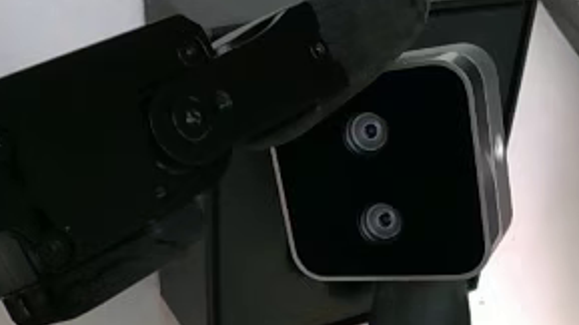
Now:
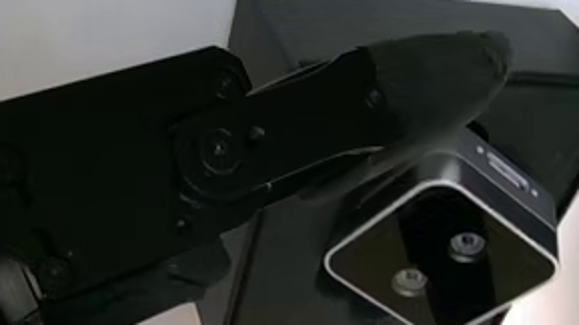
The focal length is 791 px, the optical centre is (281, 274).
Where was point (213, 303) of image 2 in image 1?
[192, 306]
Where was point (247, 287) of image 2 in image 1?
[220, 277]
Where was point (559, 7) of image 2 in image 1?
out of view
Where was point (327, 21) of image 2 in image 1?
out of view
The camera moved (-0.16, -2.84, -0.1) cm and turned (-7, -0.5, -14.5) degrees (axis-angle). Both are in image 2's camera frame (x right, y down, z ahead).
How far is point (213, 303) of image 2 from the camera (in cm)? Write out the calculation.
In image 1: (192, 306)
Lens distortion: small
Corrected for the turn = (192, 306) rotated by (7, 0.5, 14.5) degrees = (206, 188)
Shift in y = 188 - 303 = -115 px
Pixels from centre = 188 - 274 = -86 px
Depth = (focal length * move down - pixels from centre * move ahead) / shift = (791 * (-2.84) - (-86) * (-0.1)) / (-115) = (-2246.44 - 8.6) / (-115) = -2255.04 / (-115) = 19.6 cm
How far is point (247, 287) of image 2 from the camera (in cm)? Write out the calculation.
In image 1: (220, 277)
Lens distortion: small
Corrected for the turn = (220, 277) rotated by (7, 0.5, 14.5) degrees = (240, 166)
Shift in y = 166 - 287 = -121 px
Pixels from centre = 166 - 274 = -108 px
Depth = (focal length * move down - pixels from centre * move ahead) / shift = (791 * (-2.84) - (-108) * (-0.1)) / (-121) = (-2246.44 - 10.8) / (-121) = -2257.24 / (-121) = 18.7 cm
